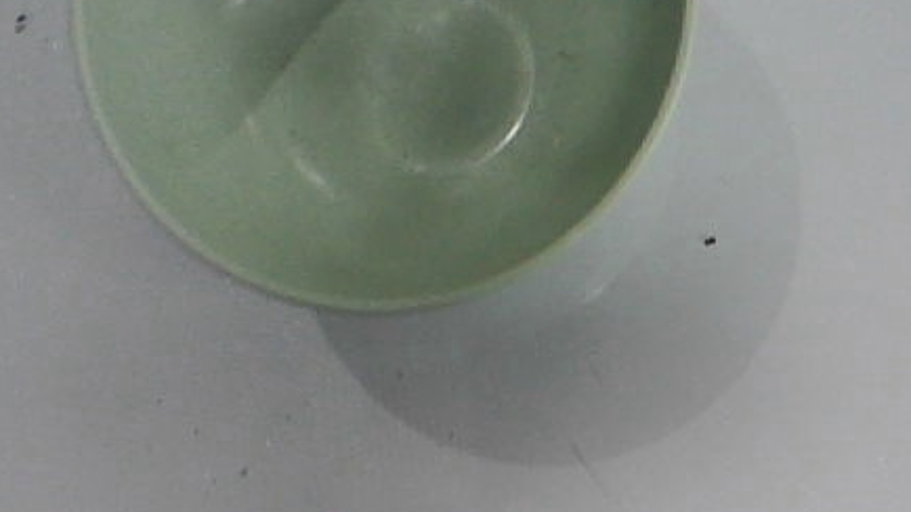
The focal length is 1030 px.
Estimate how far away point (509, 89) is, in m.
0.280
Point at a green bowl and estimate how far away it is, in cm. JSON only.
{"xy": [372, 103], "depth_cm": 28.6}
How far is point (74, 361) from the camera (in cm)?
28.8
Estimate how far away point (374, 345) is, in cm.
28.4
